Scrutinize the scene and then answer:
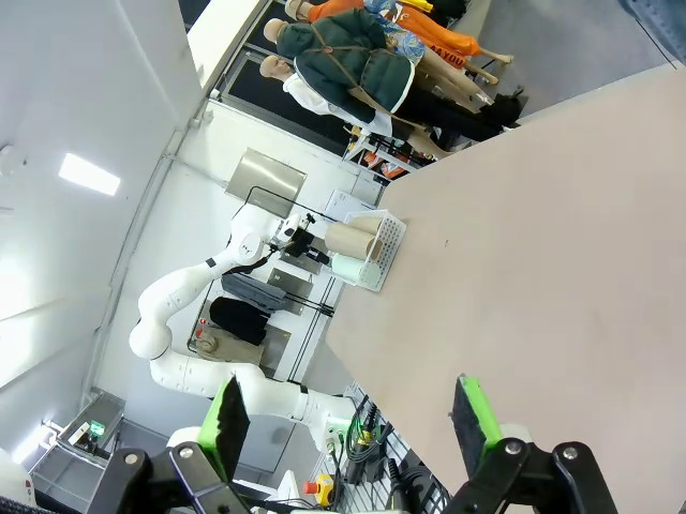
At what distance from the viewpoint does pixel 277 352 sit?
447.5 cm

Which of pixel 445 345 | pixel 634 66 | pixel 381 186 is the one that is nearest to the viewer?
pixel 445 345

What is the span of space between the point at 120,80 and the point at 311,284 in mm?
3008

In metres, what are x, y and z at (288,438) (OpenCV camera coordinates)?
(-0.675, 2.038, 4.370)

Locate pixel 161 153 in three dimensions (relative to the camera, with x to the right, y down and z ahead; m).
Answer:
(-1.996, -1.274, 3.771)

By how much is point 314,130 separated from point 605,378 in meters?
4.549

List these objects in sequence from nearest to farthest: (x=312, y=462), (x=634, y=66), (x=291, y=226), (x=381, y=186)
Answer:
(x=291, y=226) → (x=634, y=66) → (x=312, y=462) → (x=381, y=186)

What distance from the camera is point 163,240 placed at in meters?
4.173

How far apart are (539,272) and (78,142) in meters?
2.732

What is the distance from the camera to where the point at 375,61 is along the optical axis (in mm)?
1956

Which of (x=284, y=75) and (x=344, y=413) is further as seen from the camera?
(x=284, y=75)

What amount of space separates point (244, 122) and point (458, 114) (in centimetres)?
294.3

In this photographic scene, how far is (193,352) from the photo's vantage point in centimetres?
420.9

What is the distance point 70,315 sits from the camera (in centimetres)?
305.3

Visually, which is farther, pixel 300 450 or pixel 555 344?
pixel 300 450

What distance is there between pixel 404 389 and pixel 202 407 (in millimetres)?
4336

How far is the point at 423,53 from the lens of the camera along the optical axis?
2149mm

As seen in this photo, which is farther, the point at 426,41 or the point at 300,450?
the point at 300,450

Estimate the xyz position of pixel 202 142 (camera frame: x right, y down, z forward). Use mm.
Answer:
(-1686, -1510, 4208)

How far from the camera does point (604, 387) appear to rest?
0.310m

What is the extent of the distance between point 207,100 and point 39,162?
2.862 meters

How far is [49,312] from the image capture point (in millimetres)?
2582

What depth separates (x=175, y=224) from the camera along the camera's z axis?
4.192 m
